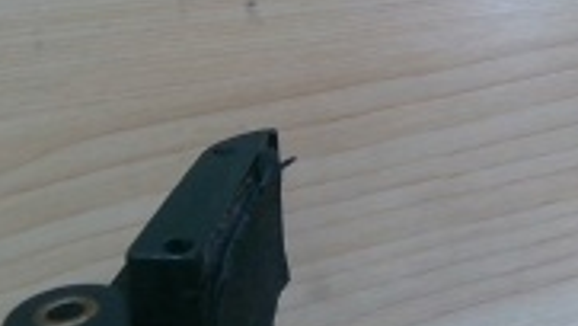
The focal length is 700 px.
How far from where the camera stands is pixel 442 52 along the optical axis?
0.689ft

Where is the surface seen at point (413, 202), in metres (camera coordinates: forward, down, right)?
(0.178, 0.010, 0.033)

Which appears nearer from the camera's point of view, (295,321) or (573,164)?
(295,321)

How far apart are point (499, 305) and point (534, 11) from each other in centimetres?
10.8

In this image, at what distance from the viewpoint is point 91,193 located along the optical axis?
18.4 cm

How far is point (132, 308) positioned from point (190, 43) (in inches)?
5.90

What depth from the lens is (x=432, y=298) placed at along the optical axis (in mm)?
163

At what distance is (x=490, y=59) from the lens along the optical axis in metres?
0.208

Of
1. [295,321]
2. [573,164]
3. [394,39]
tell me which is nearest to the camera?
[295,321]

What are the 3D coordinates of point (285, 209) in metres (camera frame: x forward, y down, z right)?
(0.179, 0.012, 0.000)

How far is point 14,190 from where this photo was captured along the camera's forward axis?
185mm

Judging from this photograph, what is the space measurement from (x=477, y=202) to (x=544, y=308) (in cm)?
3.2

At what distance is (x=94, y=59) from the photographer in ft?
0.692

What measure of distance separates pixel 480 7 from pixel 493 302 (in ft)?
0.344

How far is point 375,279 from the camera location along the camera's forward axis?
0.166m

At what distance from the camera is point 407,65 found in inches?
8.16

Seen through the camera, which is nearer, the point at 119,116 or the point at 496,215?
the point at 496,215

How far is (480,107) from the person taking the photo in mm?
197

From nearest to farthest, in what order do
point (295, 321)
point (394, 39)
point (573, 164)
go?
1. point (295, 321)
2. point (573, 164)
3. point (394, 39)

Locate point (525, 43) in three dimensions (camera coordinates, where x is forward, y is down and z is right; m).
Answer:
(0.212, -0.038, 0.075)

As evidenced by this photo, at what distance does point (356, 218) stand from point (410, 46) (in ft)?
0.212

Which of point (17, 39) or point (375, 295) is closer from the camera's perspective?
point (375, 295)

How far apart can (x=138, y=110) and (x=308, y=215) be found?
58mm
